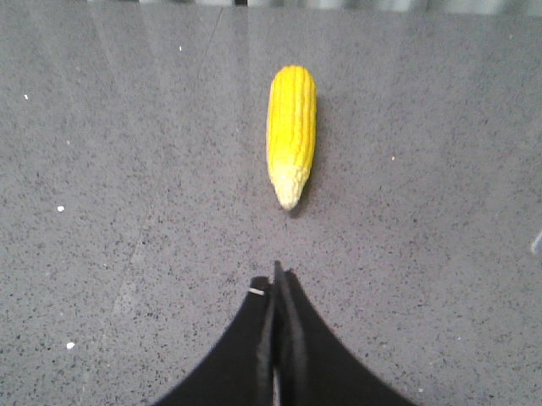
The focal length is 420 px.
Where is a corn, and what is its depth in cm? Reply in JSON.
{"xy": [292, 95], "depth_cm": 41.4}
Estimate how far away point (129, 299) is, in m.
0.317
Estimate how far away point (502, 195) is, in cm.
38.6
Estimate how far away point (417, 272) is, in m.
0.332
